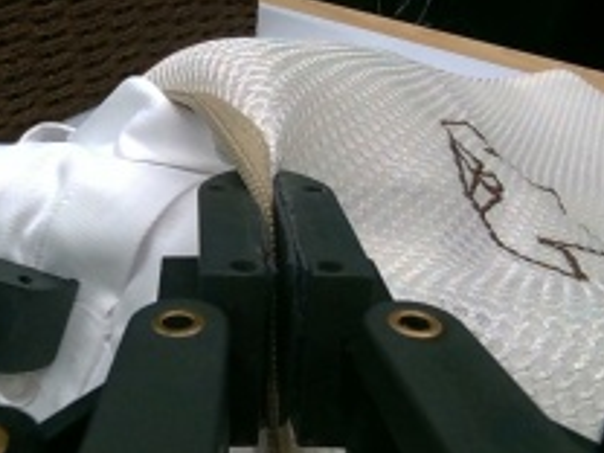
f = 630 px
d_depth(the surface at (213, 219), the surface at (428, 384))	3 cm
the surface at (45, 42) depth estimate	33 cm
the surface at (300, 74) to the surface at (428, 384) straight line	13 cm
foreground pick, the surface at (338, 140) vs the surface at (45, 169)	The surface at (45, 169)
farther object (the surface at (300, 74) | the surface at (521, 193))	The surface at (521, 193)
